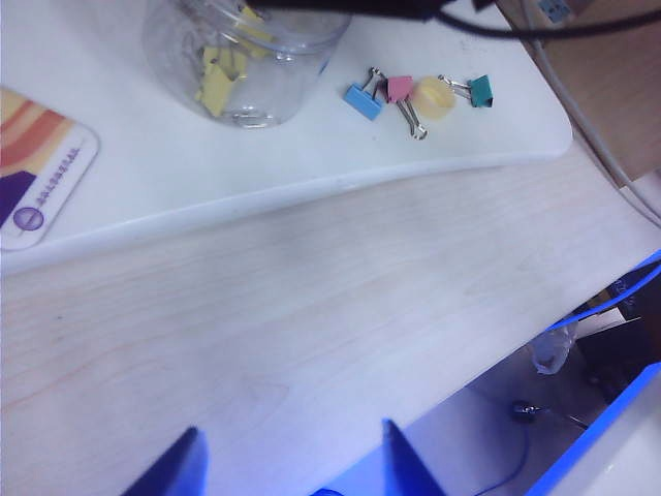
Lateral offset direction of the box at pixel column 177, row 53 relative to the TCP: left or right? I'd say left.
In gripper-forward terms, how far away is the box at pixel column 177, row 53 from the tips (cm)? 22.1 cm from the fingertips.
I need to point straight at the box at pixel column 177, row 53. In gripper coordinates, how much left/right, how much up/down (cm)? Move the gripper 8.4 cm to the left and 4.7 cm up.
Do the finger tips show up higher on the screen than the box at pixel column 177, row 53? No.
